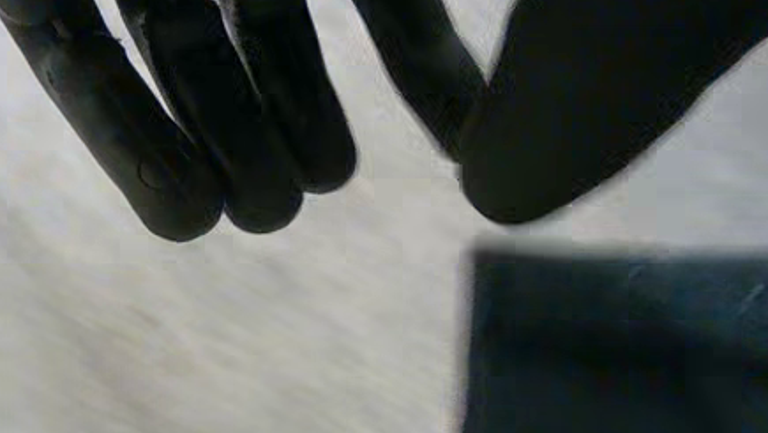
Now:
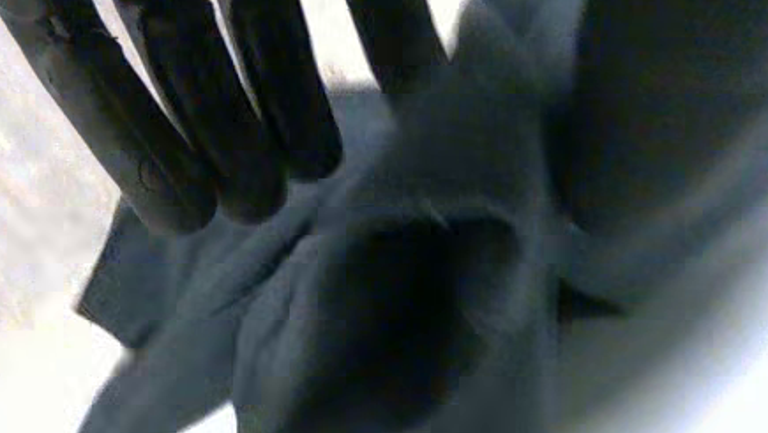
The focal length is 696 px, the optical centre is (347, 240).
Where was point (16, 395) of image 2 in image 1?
out of view
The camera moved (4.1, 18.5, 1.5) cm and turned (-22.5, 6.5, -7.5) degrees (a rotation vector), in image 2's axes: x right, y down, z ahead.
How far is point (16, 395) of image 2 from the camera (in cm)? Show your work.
In image 1: out of view, so can't triangulate
Depth ≈ 55.2 cm
